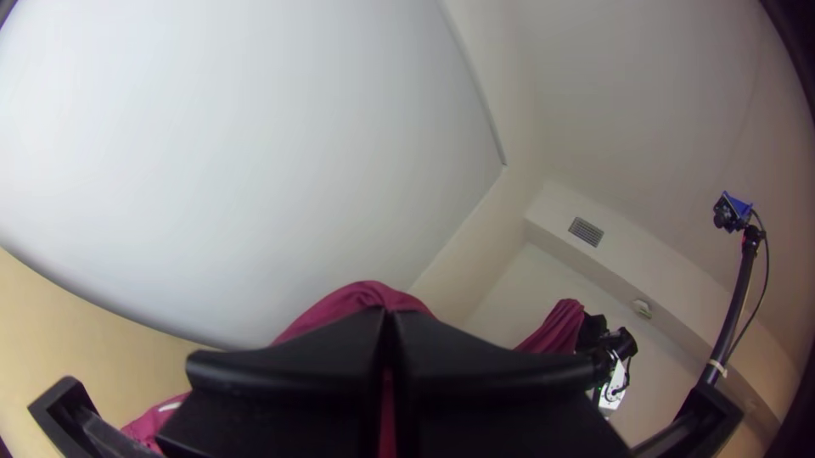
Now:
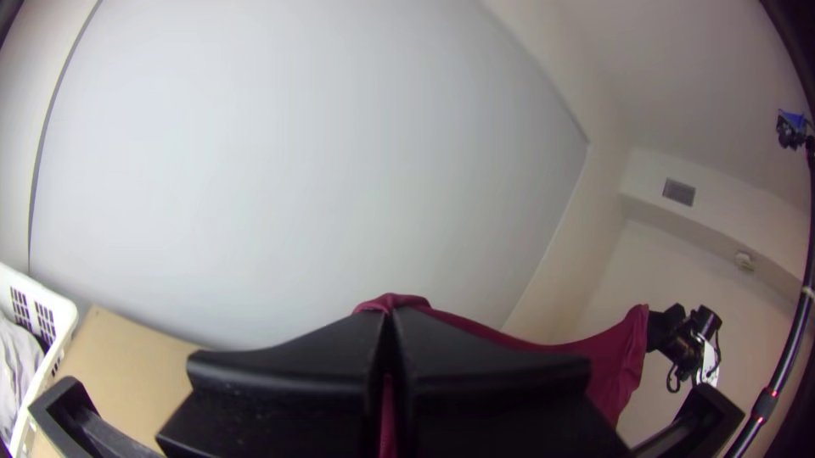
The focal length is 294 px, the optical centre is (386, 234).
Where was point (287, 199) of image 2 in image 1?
[186, 155]
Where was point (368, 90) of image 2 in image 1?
[297, 60]
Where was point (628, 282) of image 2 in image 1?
[516, 302]
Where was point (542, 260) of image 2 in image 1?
[432, 266]
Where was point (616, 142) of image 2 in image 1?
[533, 170]
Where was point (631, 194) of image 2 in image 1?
[535, 221]
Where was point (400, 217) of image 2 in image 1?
[295, 196]
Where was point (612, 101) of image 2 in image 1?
[541, 132]
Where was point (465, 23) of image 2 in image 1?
[419, 20]
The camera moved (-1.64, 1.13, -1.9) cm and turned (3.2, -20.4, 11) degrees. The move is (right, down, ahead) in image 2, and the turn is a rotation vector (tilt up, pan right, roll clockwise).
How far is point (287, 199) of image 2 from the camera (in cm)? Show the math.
Same point in image 1: (186, 155)
Lens distortion: too large to triangulate
Depth by eye ≈ 69.4 cm
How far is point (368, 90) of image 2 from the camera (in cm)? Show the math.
Same point in image 1: (297, 60)
Lens distortion: too large to triangulate
Depth by eye ≈ 68.7 cm
